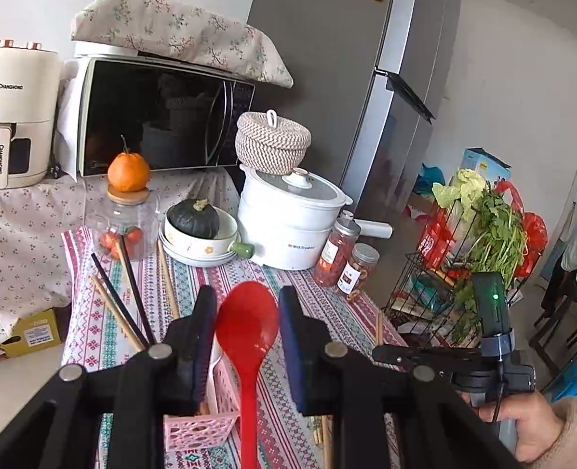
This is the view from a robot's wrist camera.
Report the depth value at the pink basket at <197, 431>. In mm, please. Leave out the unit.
235
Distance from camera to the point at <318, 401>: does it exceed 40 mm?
yes
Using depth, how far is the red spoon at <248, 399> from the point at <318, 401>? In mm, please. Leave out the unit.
54
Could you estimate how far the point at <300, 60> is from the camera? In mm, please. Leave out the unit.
818
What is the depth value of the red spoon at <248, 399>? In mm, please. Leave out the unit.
112
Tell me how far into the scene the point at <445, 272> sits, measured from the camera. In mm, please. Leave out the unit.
624
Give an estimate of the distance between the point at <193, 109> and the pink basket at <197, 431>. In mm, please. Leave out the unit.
639
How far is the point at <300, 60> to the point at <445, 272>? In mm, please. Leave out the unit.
732
